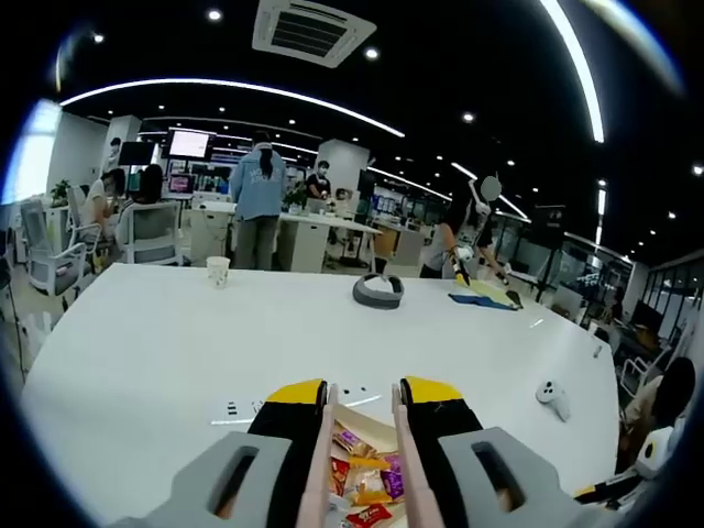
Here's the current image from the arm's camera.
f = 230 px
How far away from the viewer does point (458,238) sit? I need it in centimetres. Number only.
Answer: 140
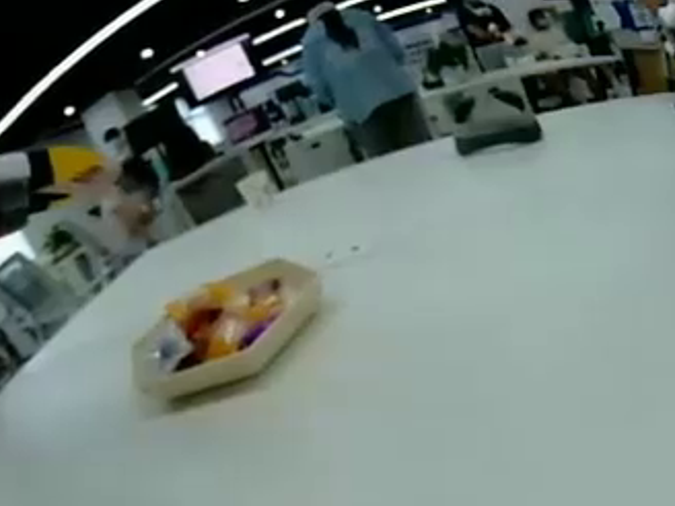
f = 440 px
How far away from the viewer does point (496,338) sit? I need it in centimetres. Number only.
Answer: 27
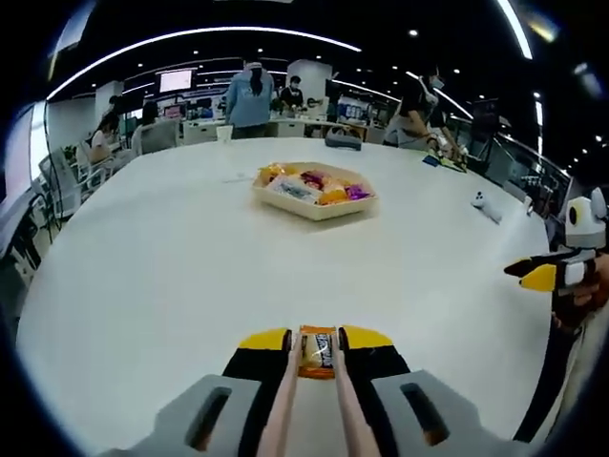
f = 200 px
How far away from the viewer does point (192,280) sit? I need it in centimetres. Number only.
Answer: 17
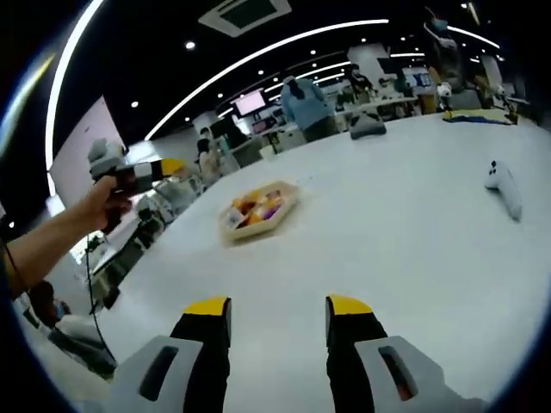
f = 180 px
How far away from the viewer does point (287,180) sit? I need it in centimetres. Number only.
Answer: 59
